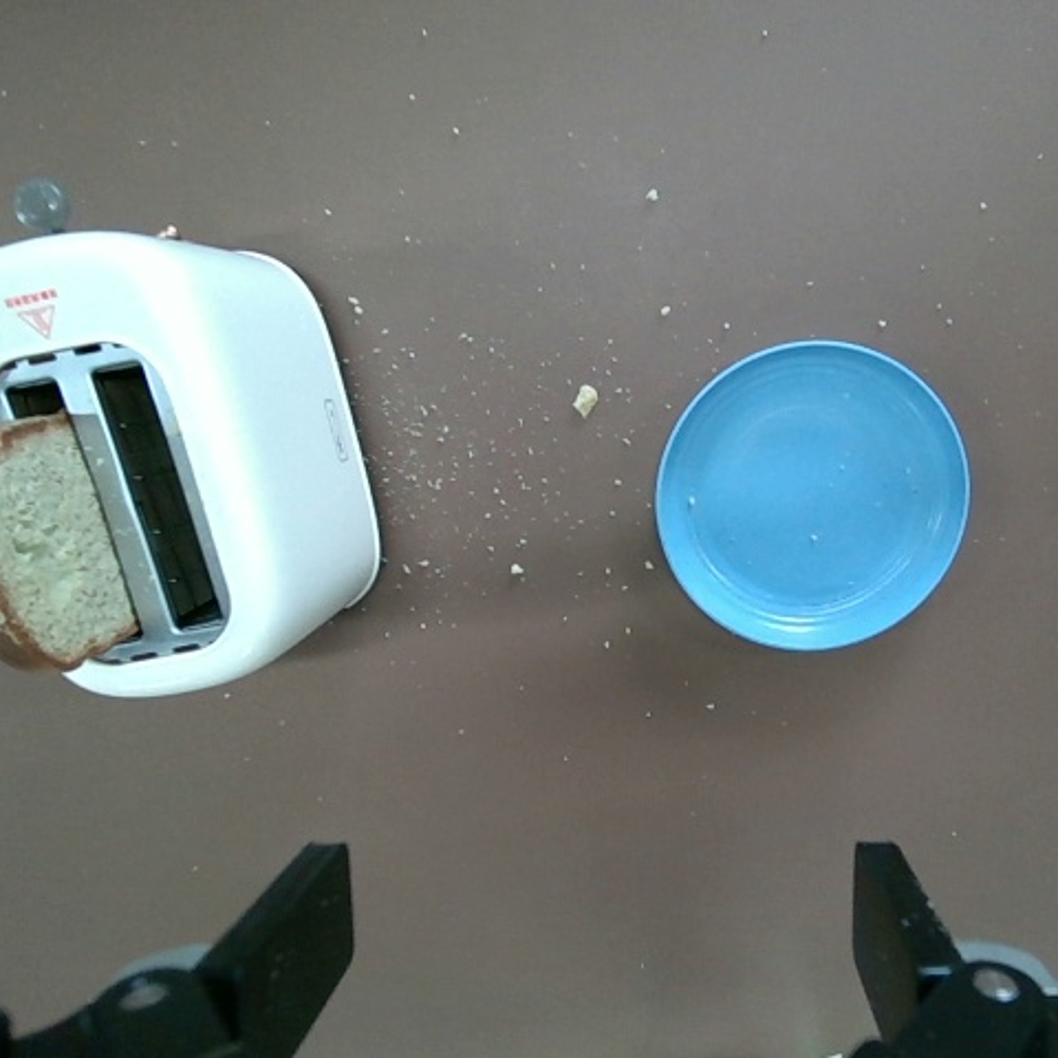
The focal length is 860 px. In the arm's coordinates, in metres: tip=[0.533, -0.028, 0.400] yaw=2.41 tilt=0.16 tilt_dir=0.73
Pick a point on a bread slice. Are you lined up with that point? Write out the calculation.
Bread slice: pixel (31, 563)
Spot straight below the gripper: (654, 481)
Offset right in the image ≈ -0.260 m
Offset up in the image ≈ 0.007 m (measured in the arm's xy plane; from this camera angle, the point appears below the landing spot)
Image right, in the arm's axes = (cos(yaw), sin(yaw)) = (cos(2.41), sin(2.41)) = (-0.744, 0.668)
Image up, in the arm's axes = (-sin(yaw), cos(yaw)) = (-0.668, -0.744)
Move = offset right × image right + offset up × image up = -0.260 × (-0.744, 0.668) + 0.007 × (-0.668, -0.744) = (0.189, -0.179) m
Goal = tip + move = (0.533, -0.028) + (0.189, -0.179) = (0.722, -0.207) m
Length of the move = √(0.189² + (-0.179)²) = 0.260 m
Lined up (within 0.02 m)? 0.260 ≥ 0.02, so no
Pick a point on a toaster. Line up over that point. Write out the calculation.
Toaster: pixel (184, 353)
Spot straight below the gripper: (654, 481)
Offset right in the image ≈ -0.210 m
Offset up in the image ≈ 0.091 m
Image right, in the arm's axes = (cos(yaw), sin(yaw)) = (cos(2.41), sin(2.41)) = (-0.744, 0.668)
Image up, in the arm's axes = (-sin(yaw), cos(yaw)) = (-0.668, -0.744)
Move = offset right × image right + offset up × image up = -0.210 × (-0.744, 0.668) + 0.091 × (-0.668, -0.744) = (0.095, -0.208) m
Goal = tip + move = (0.533, -0.028) + (0.095, -0.208) = (0.628, -0.236) m
Length of the move = √(0.095² + (-0.208)²) = 0.229 m
Lined up before moving (within 0.02 m)? 0.229 ≥ 0.02, so no
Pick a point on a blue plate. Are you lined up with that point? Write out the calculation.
Blue plate: pixel (812, 479)
Spot straight below the gripper: (654, 481)
Offset right in the image ≈ 0.101 m
Offset up in the image ≈ 0.001 m
Image right, in the arm's axes = (cos(yaw), sin(yaw)) = (cos(2.41), sin(2.41)) = (-0.744, 0.668)
Image up, in the arm's axes = (-sin(yaw), cos(yaw)) = (-0.668, -0.744)
Move = offset right × image right + offset up × image up = 0.101 × (-0.744, 0.668) + 0.001 × (-0.668, -0.744) = (-0.076, 0.067) m
Goal = tip + move = (0.533, -0.028) + (-0.076, 0.067) = (0.457, 0.039) m
Length of the move = √((-0.076)² + 0.067²) = 0.101 m
Lined up (within 0.02 m)? 0.101 ≥ 0.02, so no
